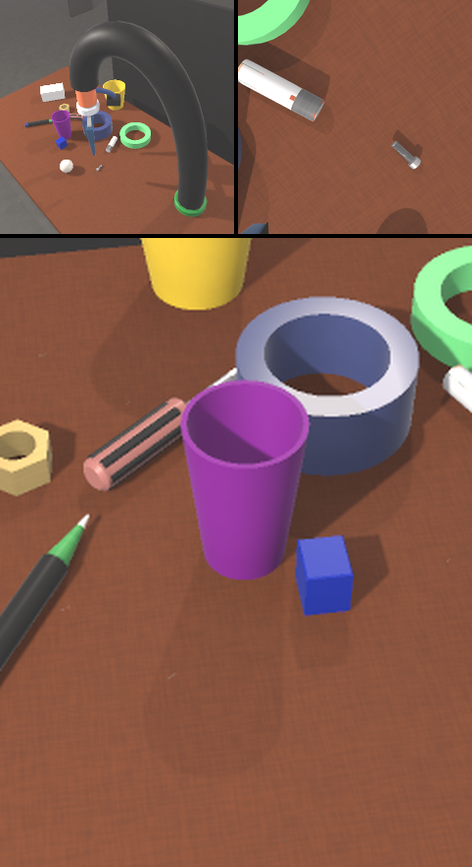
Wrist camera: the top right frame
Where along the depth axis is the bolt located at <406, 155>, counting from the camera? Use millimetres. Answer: 240
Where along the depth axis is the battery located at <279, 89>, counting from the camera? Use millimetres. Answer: 225
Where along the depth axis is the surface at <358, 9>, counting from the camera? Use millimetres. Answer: 231
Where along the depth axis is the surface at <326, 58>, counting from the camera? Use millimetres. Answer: 238
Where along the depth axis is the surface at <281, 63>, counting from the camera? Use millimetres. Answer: 240
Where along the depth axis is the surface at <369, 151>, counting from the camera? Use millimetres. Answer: 248
